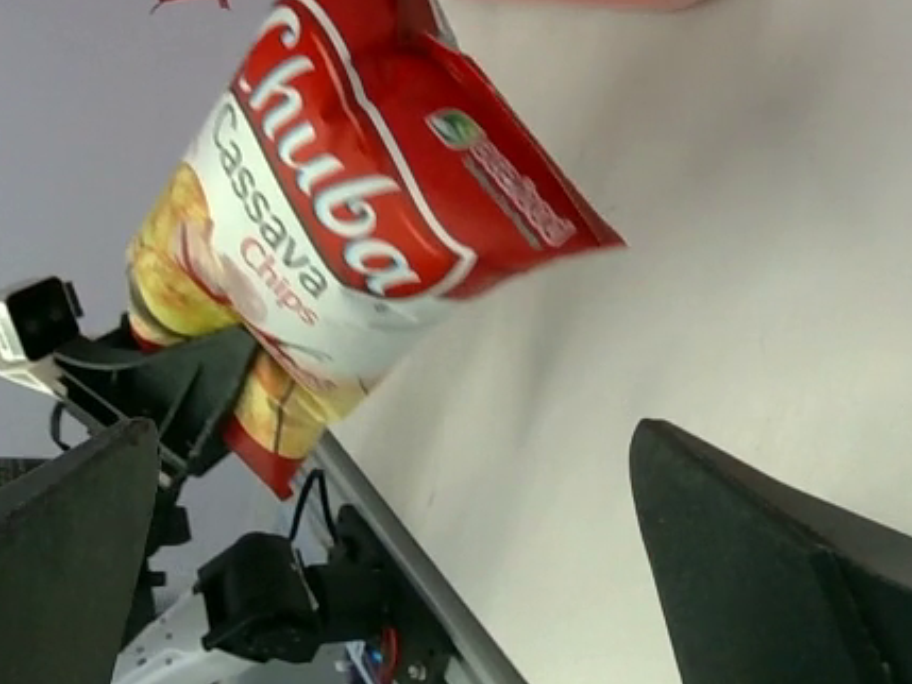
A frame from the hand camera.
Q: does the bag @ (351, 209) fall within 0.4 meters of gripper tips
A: Yep.
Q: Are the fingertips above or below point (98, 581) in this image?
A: Above.
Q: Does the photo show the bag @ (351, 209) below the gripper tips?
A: Nope.
